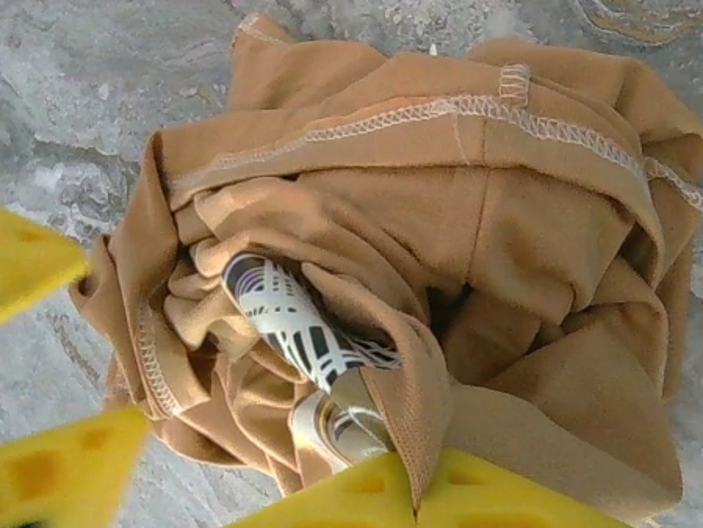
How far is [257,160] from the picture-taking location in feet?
0.587

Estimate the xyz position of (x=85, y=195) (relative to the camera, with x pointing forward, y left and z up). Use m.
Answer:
(0.396, 0.165, 0.043)

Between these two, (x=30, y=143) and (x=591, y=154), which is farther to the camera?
(x=30, y=143)

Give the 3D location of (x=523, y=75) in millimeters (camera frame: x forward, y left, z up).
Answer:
(149, -43, 47)

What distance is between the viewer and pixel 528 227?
5.49 inches

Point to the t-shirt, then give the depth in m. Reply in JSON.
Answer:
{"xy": [533, 234], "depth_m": 0.140}

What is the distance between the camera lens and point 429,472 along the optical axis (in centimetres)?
7.9

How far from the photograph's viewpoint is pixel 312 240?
0.474 feet

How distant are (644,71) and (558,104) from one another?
0.131 feet

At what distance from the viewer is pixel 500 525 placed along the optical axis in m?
0.070

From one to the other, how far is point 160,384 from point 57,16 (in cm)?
33.9

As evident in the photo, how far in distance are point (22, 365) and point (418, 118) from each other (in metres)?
0.401

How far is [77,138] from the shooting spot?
402 mm

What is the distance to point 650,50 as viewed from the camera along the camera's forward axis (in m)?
0.186

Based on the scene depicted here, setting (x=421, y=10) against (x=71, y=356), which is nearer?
(x=421, y=10)

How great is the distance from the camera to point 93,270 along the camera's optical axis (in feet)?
0.676

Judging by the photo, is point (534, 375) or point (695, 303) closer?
point (534, 375)

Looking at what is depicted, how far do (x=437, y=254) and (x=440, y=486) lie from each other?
0.236 ft
